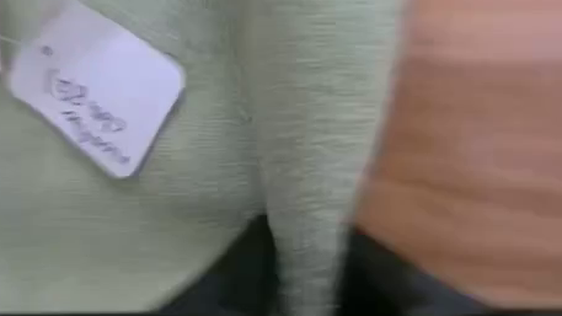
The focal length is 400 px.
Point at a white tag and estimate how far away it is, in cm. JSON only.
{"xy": [91, 76], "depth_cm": 13.3}
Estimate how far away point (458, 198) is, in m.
0.106
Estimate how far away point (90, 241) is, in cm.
13.9
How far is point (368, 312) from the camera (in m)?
0.069
